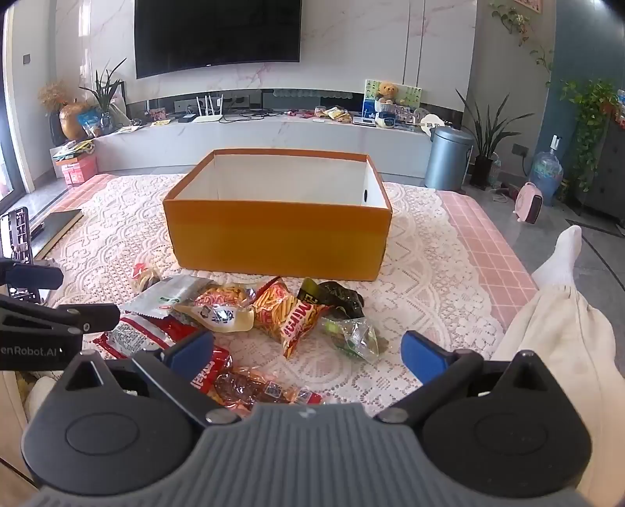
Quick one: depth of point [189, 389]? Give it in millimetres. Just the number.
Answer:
66
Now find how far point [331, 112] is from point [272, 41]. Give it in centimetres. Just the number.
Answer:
63.7
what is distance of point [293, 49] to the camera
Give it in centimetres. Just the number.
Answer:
147.7
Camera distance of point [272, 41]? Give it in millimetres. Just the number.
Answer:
1439
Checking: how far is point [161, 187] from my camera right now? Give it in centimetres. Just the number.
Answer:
64.7
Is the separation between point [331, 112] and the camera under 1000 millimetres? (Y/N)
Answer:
N
